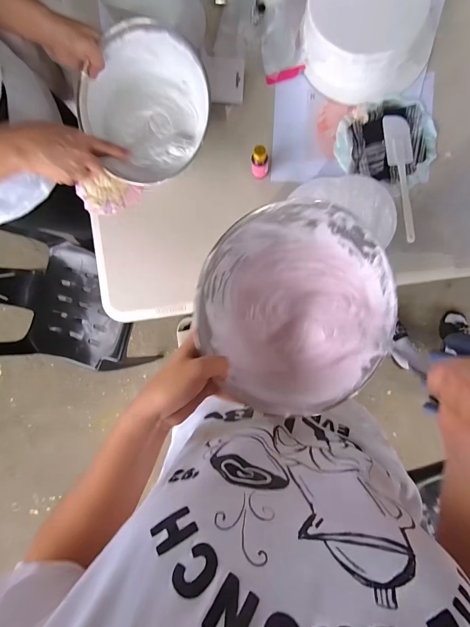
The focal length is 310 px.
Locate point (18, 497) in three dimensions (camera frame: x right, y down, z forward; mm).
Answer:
(-1036, 878, 1479)

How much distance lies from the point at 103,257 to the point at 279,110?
0.46 m

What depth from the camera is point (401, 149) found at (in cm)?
58.2

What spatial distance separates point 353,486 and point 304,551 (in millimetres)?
82

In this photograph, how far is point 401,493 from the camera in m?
0.38

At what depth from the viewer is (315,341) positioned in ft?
1.29

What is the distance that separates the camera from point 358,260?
1.287ft

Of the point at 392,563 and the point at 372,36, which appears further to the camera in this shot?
the point at 372,36

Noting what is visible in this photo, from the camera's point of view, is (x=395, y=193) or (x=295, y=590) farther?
(x=395, y=193)

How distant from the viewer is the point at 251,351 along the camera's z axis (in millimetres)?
422

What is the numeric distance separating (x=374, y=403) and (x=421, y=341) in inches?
13.44

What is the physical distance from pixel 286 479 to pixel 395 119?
65.4cm

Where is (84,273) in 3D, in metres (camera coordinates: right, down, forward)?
(-0.498, -0.131, 1.022)

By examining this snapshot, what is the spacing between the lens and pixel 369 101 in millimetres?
590

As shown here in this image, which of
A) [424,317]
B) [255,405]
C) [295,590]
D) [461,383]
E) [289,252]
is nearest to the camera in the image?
[295,590]

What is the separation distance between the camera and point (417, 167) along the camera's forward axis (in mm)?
583

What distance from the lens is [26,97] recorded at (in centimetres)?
56.3

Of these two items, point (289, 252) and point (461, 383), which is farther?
point (289, 252)

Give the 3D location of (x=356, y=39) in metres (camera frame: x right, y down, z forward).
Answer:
(0.199, -0.450, 0.508)

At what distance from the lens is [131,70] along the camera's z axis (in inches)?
21.76

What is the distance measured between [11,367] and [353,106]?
1671mm

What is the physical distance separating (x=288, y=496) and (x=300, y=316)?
223mm

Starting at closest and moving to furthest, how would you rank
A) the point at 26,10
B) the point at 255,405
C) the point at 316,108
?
the point at 255,405
the point at 26,10
the point at 316,108
